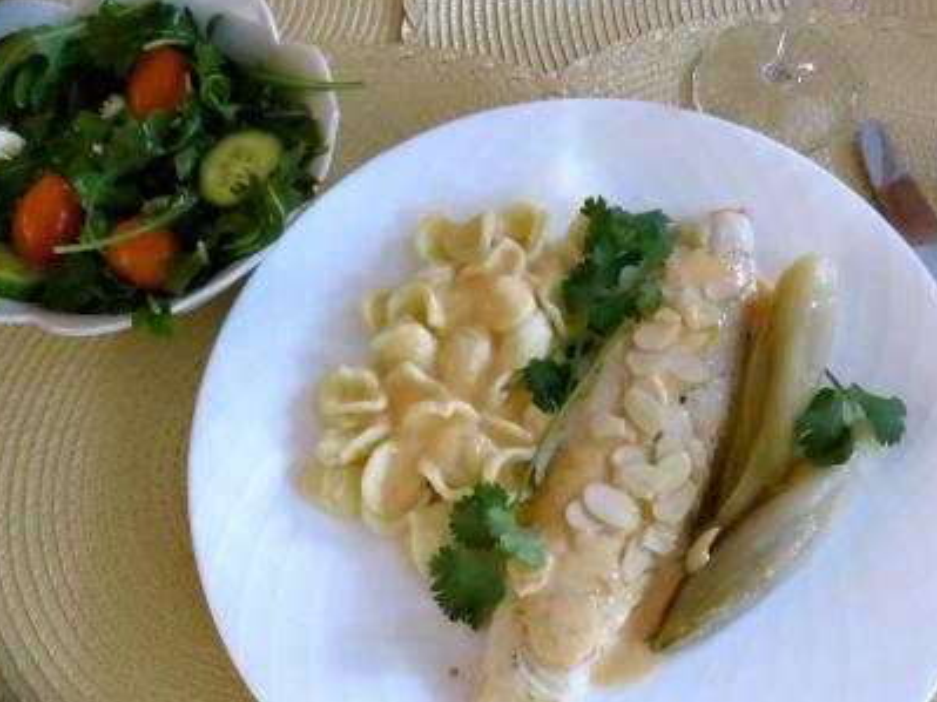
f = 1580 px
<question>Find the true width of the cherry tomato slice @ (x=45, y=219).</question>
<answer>0.022 m</answer>
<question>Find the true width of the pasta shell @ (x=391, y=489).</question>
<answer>0.021 m</answer>
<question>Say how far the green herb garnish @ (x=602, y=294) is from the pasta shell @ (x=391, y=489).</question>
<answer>0.095 m</answer>
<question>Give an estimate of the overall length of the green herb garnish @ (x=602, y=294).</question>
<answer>0.074 m</answer>
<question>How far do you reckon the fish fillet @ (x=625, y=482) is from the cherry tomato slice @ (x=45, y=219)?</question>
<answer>0.209 m</answer>
